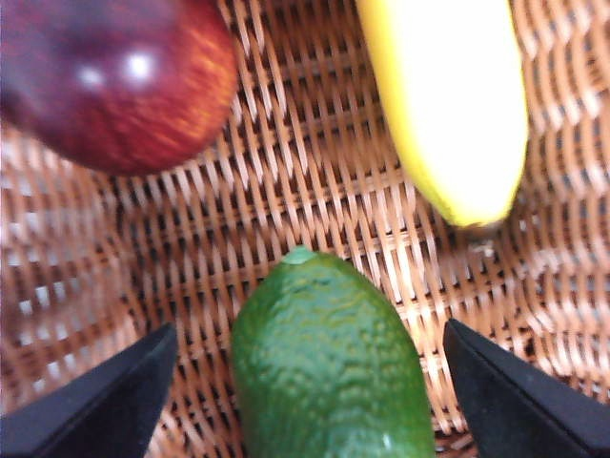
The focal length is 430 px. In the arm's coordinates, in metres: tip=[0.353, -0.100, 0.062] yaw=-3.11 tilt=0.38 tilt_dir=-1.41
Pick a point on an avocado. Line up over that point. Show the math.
Avocado: pixel (329, 366)
Spot straight below the gripper: (315, 333)
Offset right in the image: about 0.004 m
Offset up in the image: about -0.003 m
Image right, in the arm's axes = (cos(yaw), sin(yaw)) = (cos(-3.11), sin(-3.11)) = (-1.000, -0.032)
Image up, in the arm's axes = (-sin(yaw), cos(yaw)) = (0.032, -1.000)
Move = offset right * image right + offset up * image up = 0.004 * (-1.000, -0.032) + (-0.003) * (0.032, -1.000) = (-0.004, 0.003) m
Target = tip + move = (0.353, -0.100) + (-0.004, 0.003) = (0.349, -0.097) m
Length of the move = sqrt((-0.004)^2 + 0.003^2) = 0.005 m
Lined up before moving (within 0.02 m)? 0.005 < 0.02, so yes
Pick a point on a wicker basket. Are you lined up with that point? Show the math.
Wicker basket: pixel (315, 191)
Spot straight below the gripper: (315, 333)
Offset right in the image: about -0.002 m
Offset up in the image: about 0.044 m
Image right, in the arm's axes = (cos(yaw), sin(yaw)) = (cos(-3.11), sin(-3.11)) = (-1.000, -0.032)
Image up, in the arm's axes = (-sin(yaw), cos(yaw)) = (0.032, -1.000)
Move = offset right * image right + offset up * image up = -0.002 * (-1.000, -0.032) + 0.044 * (0.032, -1.000) = (0.003, -0.044) m
Target = tip + move = (0.353, -0.100) + (0.003, -0.044) = (0.356, -0.144) m
Length of the move = sqrt(0.003^2 + (-0.044)^2) = 0.044 m
Lined up (within 0.02 m)? 0.044 >= 0.02, so no
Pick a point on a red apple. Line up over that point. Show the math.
Red apple: pixel (115, 80)
Spot straight below the gripper: (315, 333)
Offset right in the image: about -0.045 m
Offset up in the image: about 0.063 m
Image right, in the arm's axes = (cos(yaw), sin(yaw)) = (cos(-3.11), sin(-3.11)) = (-1.000, -0.032)
Image up, in the arm's axes = (-sin(yaw), cos(yaw)) = (0.032, -1.000)
Move = offset right * image right + offset up * image up = -0.045 * (-1.000, -0.032) + 0.063 * (0.032, -1.000) = (0.047, -0.062) m
Target = tip + move = (0.353, -0.100) + (0.047, -0.062) = (0.400, -0.162) m
Length of the move = sqrt(0.047^2 + (-0.062)^2) = 0.078 m
Lined up before moving (within 0.02 m)? 0.078 >= 0.02, so no
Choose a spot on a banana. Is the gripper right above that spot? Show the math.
Banana: pixel (453, 106)
Spot straight below the gripper: (315, 333)
Offset right in the image: about 0.038 m
Offset up in the image: about 0.063 m
Image right, in the arm's axes = (cos(yaw), sin(yaw)) = (cos(-3.11), sin(-3.11)) = (-1.000, -0.032)
Image up, in the arm's axes = (-sin(yaw), cos(yaw)) = (0.032, -1.000)
Move = offset right * image right + offset up * image up = 0.038 * (-1.000, -0.032) + 0.063 * (0.032, -1.000) = (-0.036, -0.064) m
Target = tip + move = (0.353, -0.100) + (-0.036, -0.064) = (0.317, -0.164) m
Length of the move = sqrt((-0.036)^2 + (-0.064)^2) = 0.073 m
Lined up (within 0.02 m)? 0.073 >= 0.02, so no
